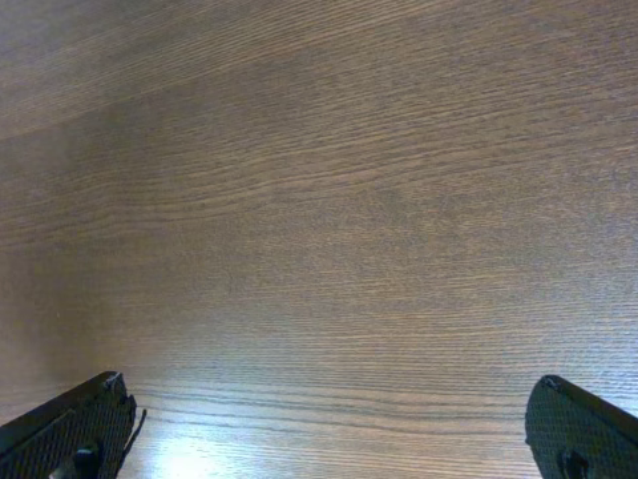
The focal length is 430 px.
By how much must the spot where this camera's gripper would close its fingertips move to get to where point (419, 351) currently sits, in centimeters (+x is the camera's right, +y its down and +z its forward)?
(6.5, 4.0, 19.1)

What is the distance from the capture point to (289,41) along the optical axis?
0.30 meters

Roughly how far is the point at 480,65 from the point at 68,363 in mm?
424

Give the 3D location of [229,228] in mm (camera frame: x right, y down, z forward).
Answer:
(-68, -9, 330)

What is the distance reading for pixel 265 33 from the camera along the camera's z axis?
307 millimetres

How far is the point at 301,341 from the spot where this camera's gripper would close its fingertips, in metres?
0.23

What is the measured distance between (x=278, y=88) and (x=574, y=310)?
241 mm

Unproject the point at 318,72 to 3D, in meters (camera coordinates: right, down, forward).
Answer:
(0.000, -0.114, 0.295)

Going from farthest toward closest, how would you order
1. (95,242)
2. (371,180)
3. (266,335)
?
(95,242)
(266,335)
(371,180)

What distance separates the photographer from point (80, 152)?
14.86 inches

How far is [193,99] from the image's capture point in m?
0.33

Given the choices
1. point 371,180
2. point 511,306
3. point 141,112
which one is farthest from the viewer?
point 141,112

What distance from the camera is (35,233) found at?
1.330ft

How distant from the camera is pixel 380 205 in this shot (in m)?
0.29

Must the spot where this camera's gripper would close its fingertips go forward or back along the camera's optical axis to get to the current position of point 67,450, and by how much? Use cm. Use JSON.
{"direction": "back", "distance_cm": 2.1}

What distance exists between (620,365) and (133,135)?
38.0 cm

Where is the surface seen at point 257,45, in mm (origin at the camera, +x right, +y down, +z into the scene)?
(-44, -139, 310)

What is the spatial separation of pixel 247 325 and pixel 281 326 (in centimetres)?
2.8

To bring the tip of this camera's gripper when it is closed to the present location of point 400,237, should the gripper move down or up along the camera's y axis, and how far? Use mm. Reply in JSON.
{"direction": "up", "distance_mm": 36}

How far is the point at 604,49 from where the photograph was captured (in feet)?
0.77

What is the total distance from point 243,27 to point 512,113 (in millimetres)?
196

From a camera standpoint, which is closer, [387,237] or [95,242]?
[387,237]

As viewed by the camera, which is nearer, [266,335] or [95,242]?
[266,335]

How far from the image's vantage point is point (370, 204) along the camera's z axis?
290mm

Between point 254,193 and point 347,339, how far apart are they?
0.12 meters

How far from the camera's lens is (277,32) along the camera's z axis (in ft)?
1.00

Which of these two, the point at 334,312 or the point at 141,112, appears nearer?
the point at 334,312
